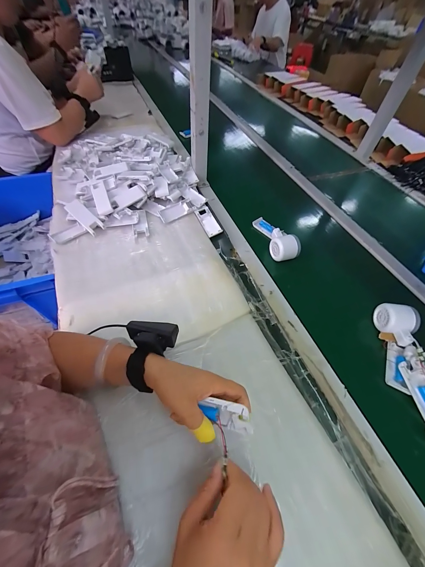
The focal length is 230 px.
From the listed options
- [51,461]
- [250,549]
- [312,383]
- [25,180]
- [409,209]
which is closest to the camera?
[250,549]

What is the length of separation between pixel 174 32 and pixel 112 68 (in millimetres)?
1315

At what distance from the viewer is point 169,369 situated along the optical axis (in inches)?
11.67

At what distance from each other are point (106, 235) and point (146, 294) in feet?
0.715

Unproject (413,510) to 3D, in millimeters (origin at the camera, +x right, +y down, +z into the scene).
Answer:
(270, 304, 312)

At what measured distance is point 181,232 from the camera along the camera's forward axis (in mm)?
603

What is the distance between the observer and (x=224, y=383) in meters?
0.299

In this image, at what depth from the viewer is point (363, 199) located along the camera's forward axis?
116.4cm

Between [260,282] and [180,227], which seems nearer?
[260,282]

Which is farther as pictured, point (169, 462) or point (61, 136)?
point (61, 136)

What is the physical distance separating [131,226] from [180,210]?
0.139 meters

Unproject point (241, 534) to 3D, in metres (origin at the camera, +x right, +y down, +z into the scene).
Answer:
(0.025, 0.216, 0.201)

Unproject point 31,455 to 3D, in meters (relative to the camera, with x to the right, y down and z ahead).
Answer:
(-0.167, 0.159, 0.215)

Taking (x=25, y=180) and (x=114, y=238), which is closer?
(x=114, y=238)

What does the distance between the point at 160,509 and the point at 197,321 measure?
10.54 inches

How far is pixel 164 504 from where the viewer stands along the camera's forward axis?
30.1cm

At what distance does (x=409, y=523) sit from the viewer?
30.2cm

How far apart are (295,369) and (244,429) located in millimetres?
186

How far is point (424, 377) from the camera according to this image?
0.399 metres

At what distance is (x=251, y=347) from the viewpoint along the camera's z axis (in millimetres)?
431

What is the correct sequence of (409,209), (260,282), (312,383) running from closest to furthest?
(312,383) → (260,282) → (409,209)

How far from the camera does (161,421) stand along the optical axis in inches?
14.06

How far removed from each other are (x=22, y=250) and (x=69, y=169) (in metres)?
0.364
